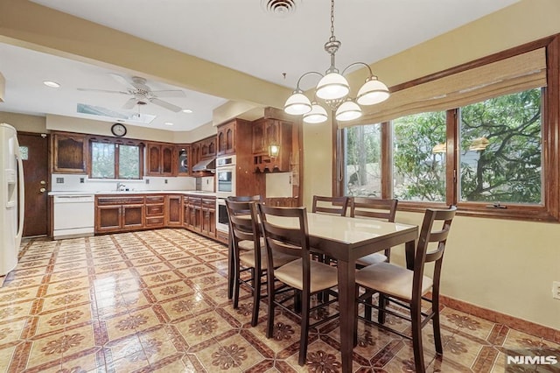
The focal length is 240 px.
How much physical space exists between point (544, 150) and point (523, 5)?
1.10m

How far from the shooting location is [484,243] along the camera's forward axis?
205 cm

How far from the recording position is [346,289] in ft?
4.35

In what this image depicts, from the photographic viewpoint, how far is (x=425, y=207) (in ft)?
7.89

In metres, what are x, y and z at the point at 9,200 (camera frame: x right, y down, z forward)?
(-2.98, 0.16, 2.66)

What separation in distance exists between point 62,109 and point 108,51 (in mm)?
3410

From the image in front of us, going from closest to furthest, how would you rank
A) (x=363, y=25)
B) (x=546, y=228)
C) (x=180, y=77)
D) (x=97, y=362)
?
(x=97, y=362) → (x=546, y=228) → (x=363, y=25) → (x=180, y=77)

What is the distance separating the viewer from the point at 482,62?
79.4 inches

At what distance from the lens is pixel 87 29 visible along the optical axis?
2057 millimetres

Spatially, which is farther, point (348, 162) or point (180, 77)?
point (348, 162)

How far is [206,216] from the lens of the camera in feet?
15.3

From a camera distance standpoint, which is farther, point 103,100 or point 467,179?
point 103,100

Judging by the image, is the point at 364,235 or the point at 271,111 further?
the point at 271,111

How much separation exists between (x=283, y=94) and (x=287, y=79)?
0.28 m

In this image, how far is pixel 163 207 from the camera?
18.5ft

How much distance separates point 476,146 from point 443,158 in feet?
0.89

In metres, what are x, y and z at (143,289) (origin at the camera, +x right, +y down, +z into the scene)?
(-1.41, 1.06, 2.51)

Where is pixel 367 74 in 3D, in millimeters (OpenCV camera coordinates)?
(1044, -1325, 2873)

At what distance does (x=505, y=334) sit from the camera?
70.8 inches

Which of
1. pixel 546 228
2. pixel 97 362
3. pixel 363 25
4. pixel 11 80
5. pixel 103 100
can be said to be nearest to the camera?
pixel 97 362

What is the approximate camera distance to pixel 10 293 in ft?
7.81

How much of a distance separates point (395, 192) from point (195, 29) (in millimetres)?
2594

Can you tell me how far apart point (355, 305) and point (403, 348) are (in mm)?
522
